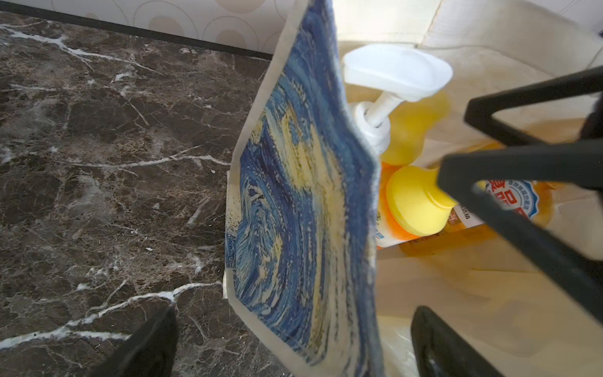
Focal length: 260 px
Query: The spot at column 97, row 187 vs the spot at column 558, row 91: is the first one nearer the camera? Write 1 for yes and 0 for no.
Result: 0
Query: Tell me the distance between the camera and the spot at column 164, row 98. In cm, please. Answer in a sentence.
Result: It's roughly 37.7 cm from the lens.
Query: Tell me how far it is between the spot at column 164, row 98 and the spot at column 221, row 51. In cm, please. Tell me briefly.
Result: Approximately 13.7 cm.
